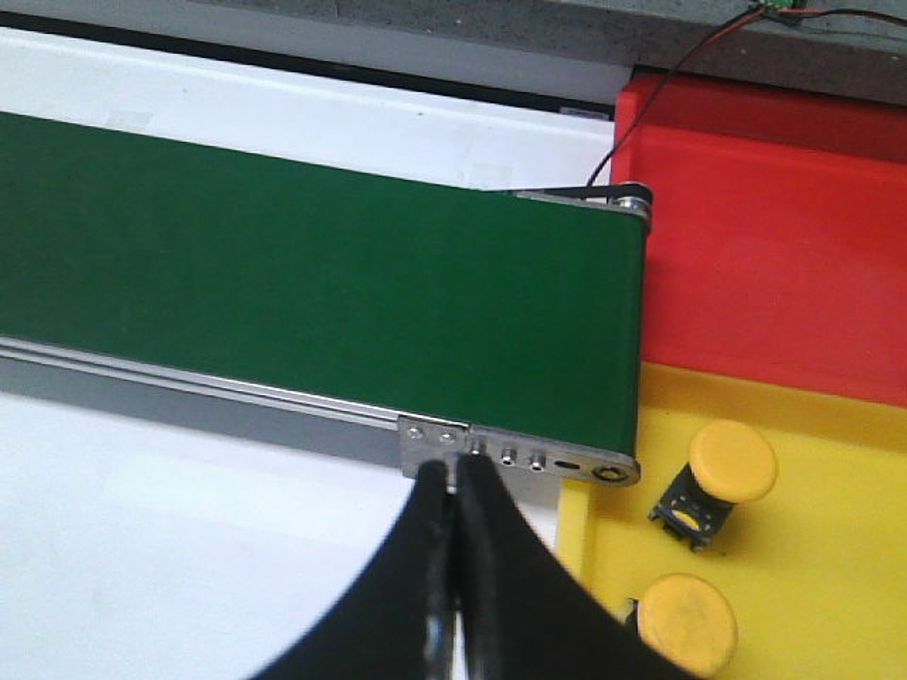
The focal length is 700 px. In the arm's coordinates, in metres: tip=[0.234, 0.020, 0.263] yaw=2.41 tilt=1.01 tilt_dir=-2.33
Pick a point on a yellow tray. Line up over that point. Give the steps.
Yellow tray: pixel (808, 563)
Spot straight below the gripper: below the picture
Offset right in the picture ≈ 0.184 m
Offset up in the picture ≈ 0.074 m
Picture right, in the arm's axes = (cos(yaw), sin(yaw)) = (cos(2.41), sin(2.41)) = (-0.744, 0.668)
Picture up, in the arm's axes = (-sin(yaw), cos(yaw)) = (-0.668, -0.744)
Move = offset right × picture right + offset up × picture up = 0.184 × (-0.744, 0.668) + 0.074 × (-0.668, -0.744) = (-0.186, 0.068) m
New position = tip + move = (0.234, 0.020) + (-0.186, 0.068) = (0.048, 0.088) m
Distance to move = √((-0.186)² + 0.068²) = 0.198 m
Lined up before moving (within 0.02 m)? 0.198 ≥ 0.02, so no
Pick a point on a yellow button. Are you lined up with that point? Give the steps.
Yellow button: pixel (731, 461)
Spot straight below the gripper: below the picture
Offset right in the picture ≈ 0.124 m
Offset up in the picture ≈ 0.092 m
Picture right, in the arm's axes = (cos(yaw), sin(yaw)) = (cos(2.41), sin(2.41)) = (-0.744, 0.668)
Picture up, in the arm's axes = (-sin(yaw), cos(yaw)) = (-0.668, -0.744)
Move = offset right × picture right + offset up × picture up = 0.124 × (-0.744, 0.668) + 0.092 × (-0.668, -0.744) = (-0.154, 0.014) m
New position = tip + move = (0.234, 0.020) + (-0.154, 0.014) = (0.080, 0.034) m
Distance to move = √((-0.154)² + 0.014²) = 0.155 m
Lined up (within 0.02 m)? 0.155 ≥ 0.02, so no
